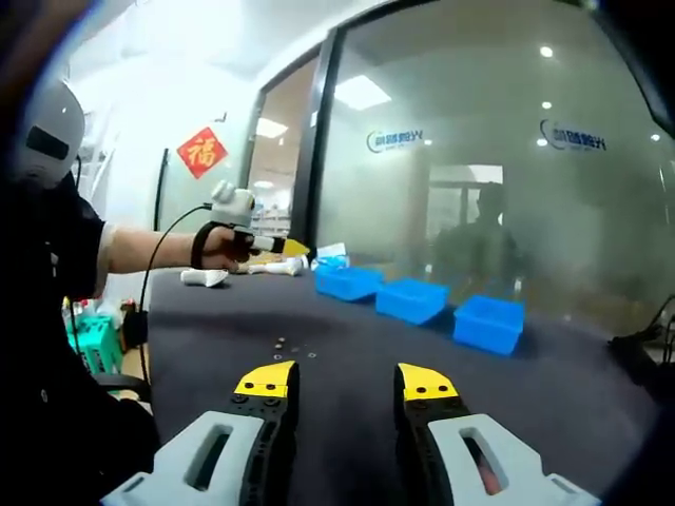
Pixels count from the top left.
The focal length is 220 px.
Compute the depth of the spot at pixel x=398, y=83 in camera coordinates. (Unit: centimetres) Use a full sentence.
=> The range from the camera to the spot at pixel x=398, y=83 is 68 cm.
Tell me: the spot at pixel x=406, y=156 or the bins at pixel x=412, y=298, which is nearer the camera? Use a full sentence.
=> Between the bins at pixel x=412, y=298 and the spot at pixel x=406, y=156, the nearer to the camera turns out to be the bins at pixel x=412, y=298.
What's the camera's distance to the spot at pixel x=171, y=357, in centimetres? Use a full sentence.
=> From the lens, the spot at pixel x=171, y=357 is about 19 cm away.
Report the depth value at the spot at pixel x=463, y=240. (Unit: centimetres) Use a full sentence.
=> Seen from the camera, the spot at pixel x=463, y=240 lies at a depth of 59 cm.
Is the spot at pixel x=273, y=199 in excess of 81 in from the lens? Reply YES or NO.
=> NO
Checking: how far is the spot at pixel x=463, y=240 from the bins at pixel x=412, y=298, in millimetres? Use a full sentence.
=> The segment joining the spot at pixel x=463, y=240 and the bins at pixel x=412, y=298 has a length of 321 mm.
